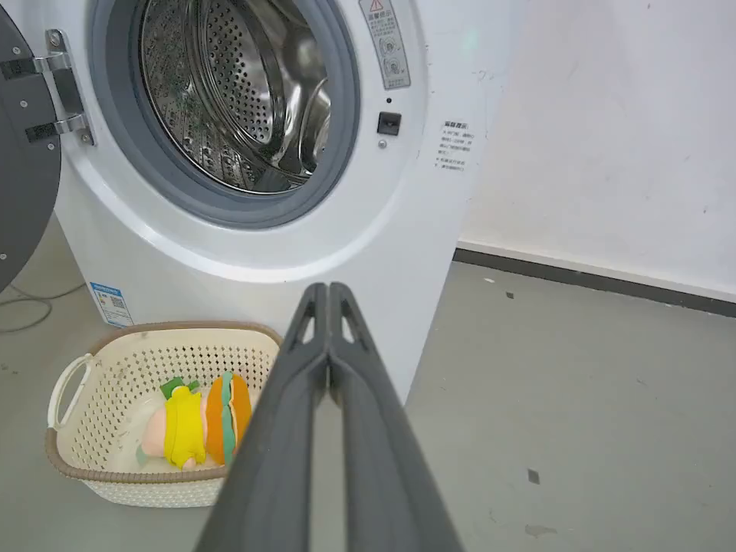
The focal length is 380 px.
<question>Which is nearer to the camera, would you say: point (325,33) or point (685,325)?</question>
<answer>point (325,33)</answer>
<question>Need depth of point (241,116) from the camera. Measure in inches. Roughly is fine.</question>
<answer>approximately 28 inches</answer>
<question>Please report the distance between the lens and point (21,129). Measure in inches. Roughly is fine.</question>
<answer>approximately 15 inches</answer>
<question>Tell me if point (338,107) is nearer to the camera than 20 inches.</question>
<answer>yes</answer>
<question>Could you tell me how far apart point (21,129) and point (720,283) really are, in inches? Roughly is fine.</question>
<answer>approximately 53 inches</answer>
